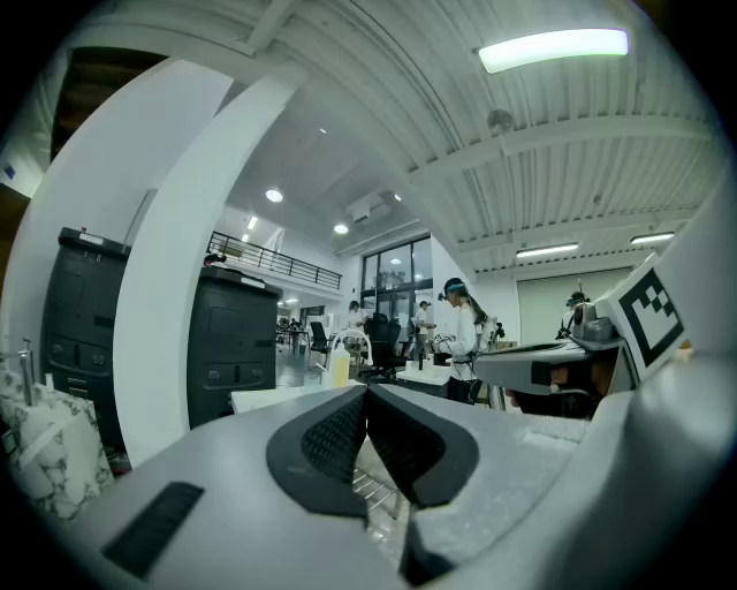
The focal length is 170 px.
nearer the camera? the spot at <526, 281> or the spot at <453, 152>
Answer:
The spot at <453, 152>.
Is the spot at <263, 173> at a shallower depth than the spot at <234, 252>?
Answer:
Yes.
How distant is the spot at <439, 265> from the spot at <234, 252>?
Answer:
6.63 m.
